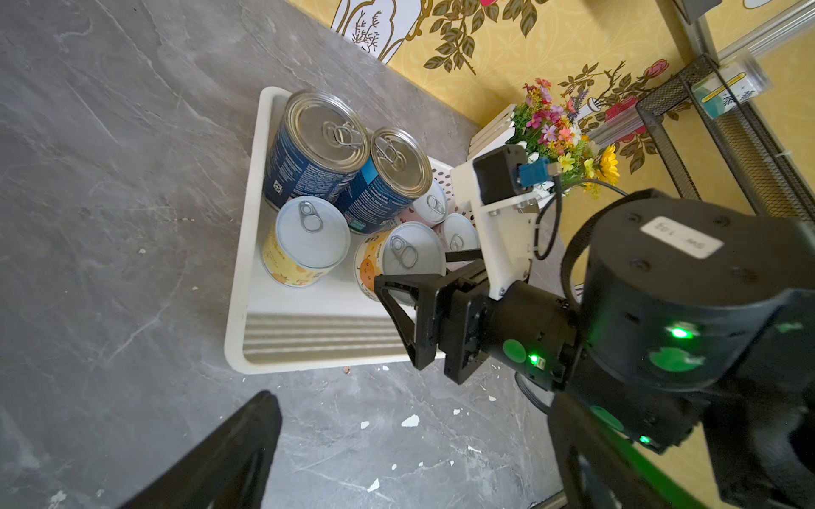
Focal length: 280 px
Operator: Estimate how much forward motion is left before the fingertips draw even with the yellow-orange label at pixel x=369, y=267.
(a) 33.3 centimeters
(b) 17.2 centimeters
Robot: (b)
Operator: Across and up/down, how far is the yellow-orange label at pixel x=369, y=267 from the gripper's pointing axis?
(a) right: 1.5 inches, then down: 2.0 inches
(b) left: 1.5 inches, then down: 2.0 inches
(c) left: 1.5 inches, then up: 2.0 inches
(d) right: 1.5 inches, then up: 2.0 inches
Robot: (b)
